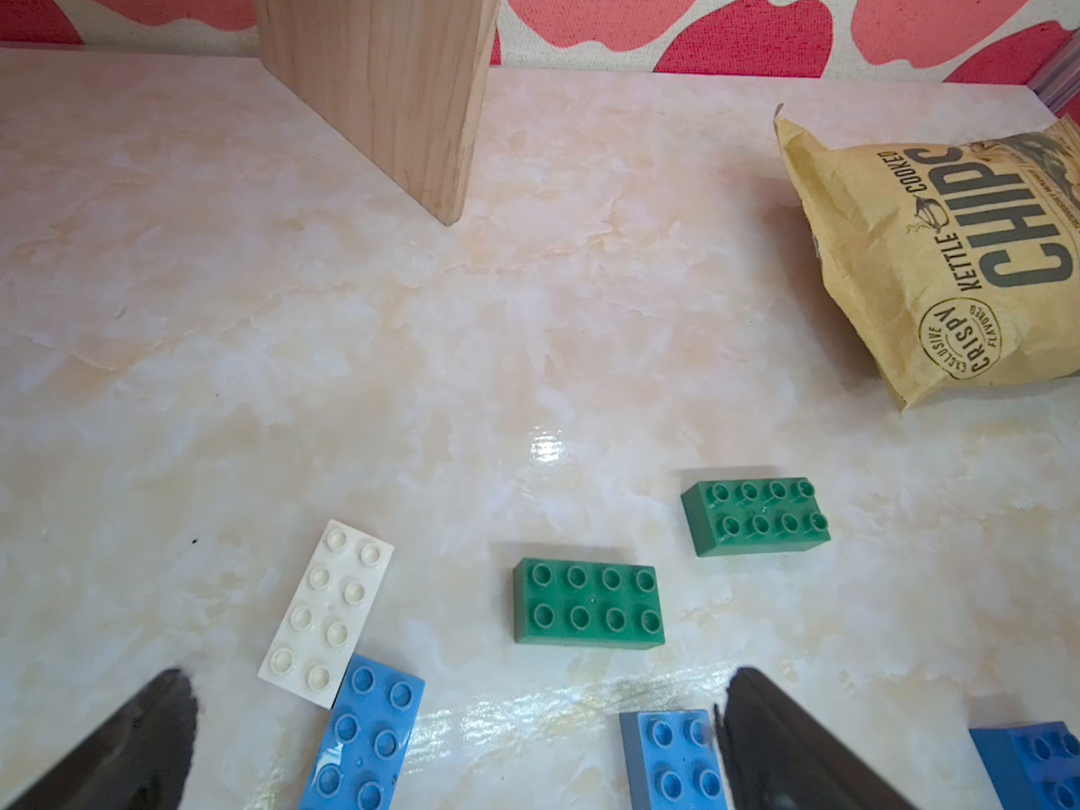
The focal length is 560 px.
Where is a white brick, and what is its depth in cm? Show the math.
Pixel: (326, 613)
Endpoints: (292, 596), (362, 628)
Size in pixels = √((362 - 292)² + (628 - 596)²) = 77 px
Physical size ≈ 3.2 cm
Depth = focal length × physical size / size in pixels = 560 × 3.2 / 77 = 23.3 cm
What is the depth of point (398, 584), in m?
0.259
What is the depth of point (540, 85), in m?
0.466
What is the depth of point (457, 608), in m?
0.257
